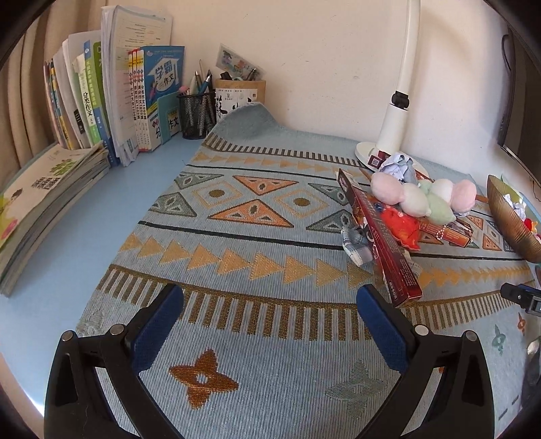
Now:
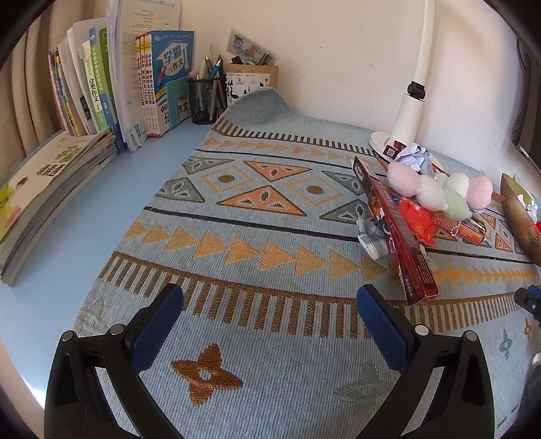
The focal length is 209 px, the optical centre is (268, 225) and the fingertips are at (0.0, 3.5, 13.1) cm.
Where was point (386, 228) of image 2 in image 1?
[370, 236]
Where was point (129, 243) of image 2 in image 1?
[125, 256]
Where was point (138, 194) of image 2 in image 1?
[132, 208]
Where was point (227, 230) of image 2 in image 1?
[218, 243]
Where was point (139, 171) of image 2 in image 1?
[132, 185]
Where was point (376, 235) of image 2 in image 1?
[361, 243]
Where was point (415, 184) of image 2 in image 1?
[397, 193]
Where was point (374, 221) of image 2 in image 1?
[358, 230]
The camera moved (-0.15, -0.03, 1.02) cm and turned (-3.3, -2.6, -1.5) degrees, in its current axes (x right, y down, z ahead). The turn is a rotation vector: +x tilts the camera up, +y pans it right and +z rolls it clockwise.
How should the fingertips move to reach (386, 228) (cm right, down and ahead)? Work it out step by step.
In image 1: (370, 236)
Lens distortion: too large to triangulate
Depth: about 14.5 cm
Right of the camera: about 9.3 cm
Down from the camera: about 0.2 cm
From the fingertips = (right, down, depth) - fingertips = (9.3, 0.2, 14.5) - (0.0, 3.5, 13.1) = (9.3, -3.3, 1.4) cm
If I closed now, would that point be between the fingertips? no
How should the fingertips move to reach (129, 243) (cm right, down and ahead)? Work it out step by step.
In image 1: (125, 256)
Lens distortion: too large to triangulate
Depth: about 16.0 cm
Right of the camera: about -12.8 cm
Down from the camera: about 1.7 cm
From the fingertips = (right, down, depth) - fingertips = (-12.8, 1.7, 16.0) - (0.0, 3.5, 13.1) = (-12.8, -1.8, 2.9) cm
If I closed now, would that point be between the fingertips? no
